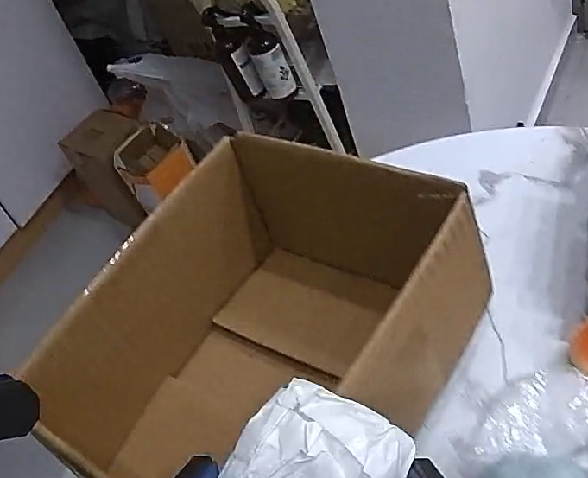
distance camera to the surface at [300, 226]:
404 mm
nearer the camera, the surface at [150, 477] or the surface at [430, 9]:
the surface at [150, 477]
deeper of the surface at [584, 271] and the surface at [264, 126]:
the surface at [264, 126]
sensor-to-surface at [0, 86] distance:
1610 mm
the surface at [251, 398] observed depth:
365 mm
